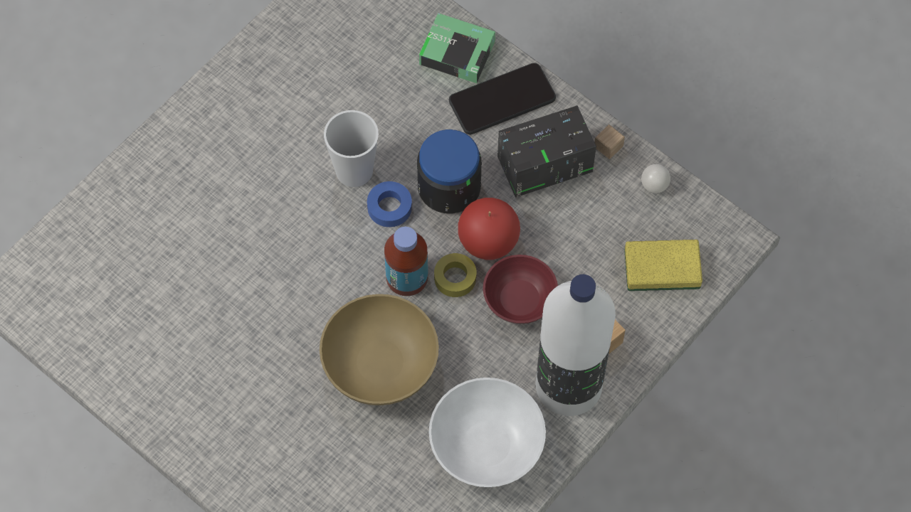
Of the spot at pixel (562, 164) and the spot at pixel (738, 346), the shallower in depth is the spot at pixel (562, 164).
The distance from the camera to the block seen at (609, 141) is 2.8 metres.
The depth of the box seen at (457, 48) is 2.8 metres.
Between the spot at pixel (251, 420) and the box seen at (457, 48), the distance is 0.6 metres.
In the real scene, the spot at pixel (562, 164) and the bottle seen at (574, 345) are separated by 0.4 metres, point to point.
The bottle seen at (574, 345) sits 2.4 metres from the camera.
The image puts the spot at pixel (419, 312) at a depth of 2.7 metres.
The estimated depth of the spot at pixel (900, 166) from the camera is 3.5 metres.
